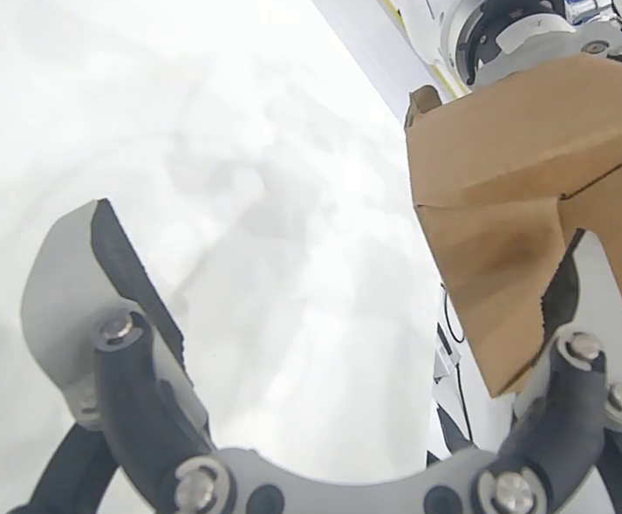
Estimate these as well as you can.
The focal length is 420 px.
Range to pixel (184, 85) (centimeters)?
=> Pixel (184, 85) sits about 35.8 centimeters away.
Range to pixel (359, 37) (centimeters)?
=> Pixel (359, 37) sits about 214.0 centimeters away.
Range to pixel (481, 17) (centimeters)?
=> Pixel (481, 17) sits about 22.1 centimeters away.
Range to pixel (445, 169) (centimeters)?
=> Pixel (445, 169) sits about 12.0 centimeters away.
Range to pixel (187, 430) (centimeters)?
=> Pixel (187, 430) sits about 7.3 centimeters away.
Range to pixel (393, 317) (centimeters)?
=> Pixel (393, 317) sits about 48.3 centimeters away.
